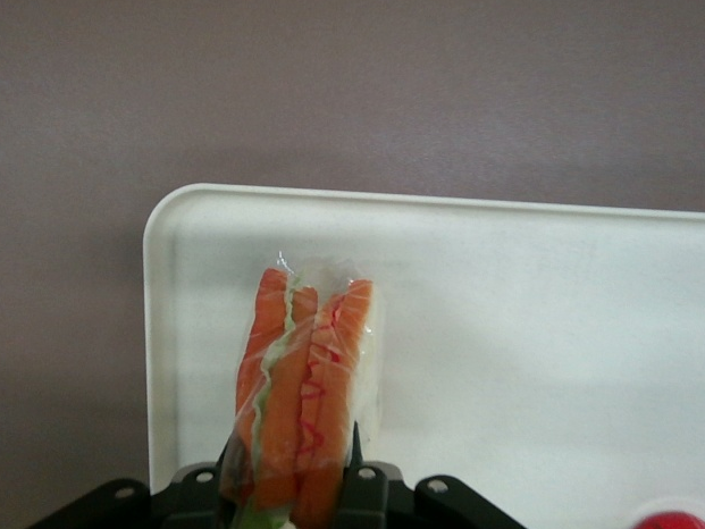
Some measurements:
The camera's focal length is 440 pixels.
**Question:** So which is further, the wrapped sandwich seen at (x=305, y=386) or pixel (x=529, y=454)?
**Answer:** Pixel (x=529, y=454).

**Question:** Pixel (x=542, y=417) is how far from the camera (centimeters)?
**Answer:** ~24 centimeters.

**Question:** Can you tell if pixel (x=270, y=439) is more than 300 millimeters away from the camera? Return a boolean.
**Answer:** False

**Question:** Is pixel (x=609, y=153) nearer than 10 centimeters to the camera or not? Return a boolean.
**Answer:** False

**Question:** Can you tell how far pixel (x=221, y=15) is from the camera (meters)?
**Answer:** ~0.22 meters.

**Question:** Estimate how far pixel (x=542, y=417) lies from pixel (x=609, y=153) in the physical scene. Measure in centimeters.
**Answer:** ~14 centimeters.

